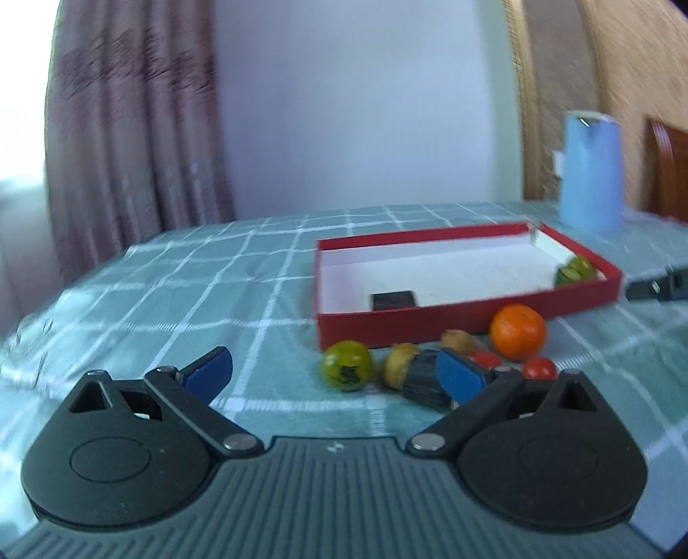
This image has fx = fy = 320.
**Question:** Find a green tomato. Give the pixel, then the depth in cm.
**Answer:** (347, 371), 18.1 cm

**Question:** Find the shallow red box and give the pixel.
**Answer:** (469, 318)

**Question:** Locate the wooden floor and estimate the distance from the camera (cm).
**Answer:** Not in view

